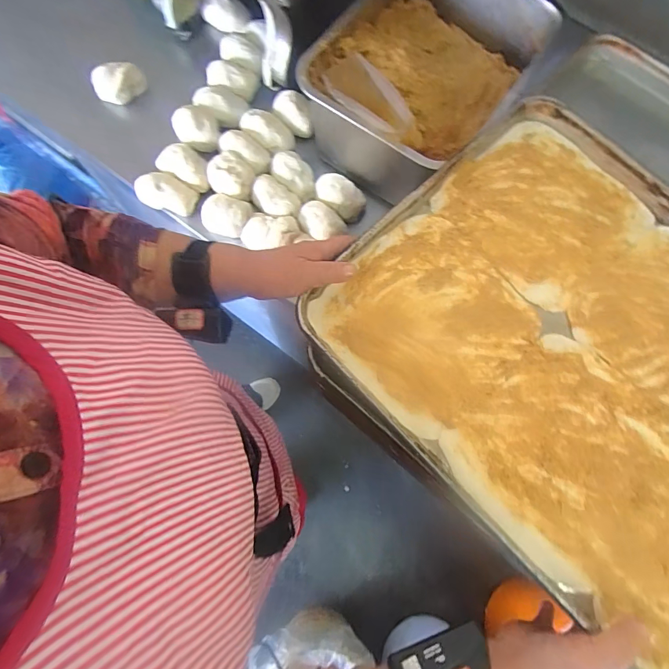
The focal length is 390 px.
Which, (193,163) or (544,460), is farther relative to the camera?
(193,163)

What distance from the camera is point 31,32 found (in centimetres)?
76.6

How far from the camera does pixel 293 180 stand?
1.970 feet

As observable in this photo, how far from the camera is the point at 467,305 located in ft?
1.328

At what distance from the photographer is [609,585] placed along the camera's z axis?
0.343 m

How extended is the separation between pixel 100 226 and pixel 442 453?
1.251ft

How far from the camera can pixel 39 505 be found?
0.176m

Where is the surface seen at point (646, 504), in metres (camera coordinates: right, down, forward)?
(0.291, 0.159, 0.360)

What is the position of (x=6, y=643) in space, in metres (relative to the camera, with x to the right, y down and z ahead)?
(-0.126, 0.119, 0.149)

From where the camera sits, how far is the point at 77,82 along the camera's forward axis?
29.81 inches

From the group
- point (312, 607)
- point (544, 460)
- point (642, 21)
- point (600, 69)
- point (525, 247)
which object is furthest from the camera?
point (312, 607)

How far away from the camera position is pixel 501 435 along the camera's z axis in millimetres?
372

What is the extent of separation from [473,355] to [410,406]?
8.5 centimetres

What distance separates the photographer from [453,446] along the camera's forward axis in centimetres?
36.8

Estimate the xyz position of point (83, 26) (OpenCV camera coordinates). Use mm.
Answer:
(-489, -599, 753)

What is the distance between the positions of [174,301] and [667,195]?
0.544 m

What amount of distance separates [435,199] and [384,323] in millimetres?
156

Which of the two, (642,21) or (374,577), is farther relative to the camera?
(374,577)

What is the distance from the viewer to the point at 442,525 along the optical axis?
1178 mm

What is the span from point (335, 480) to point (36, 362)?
1.172 meters

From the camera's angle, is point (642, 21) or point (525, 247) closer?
point (525, 247)

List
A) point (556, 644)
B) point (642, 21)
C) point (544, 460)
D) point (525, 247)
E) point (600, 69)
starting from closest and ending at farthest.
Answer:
point (556, 644)
point (544, 460)
point (525, 247)
point (600, 69)
point (642, 21)

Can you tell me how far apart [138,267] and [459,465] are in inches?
13.87
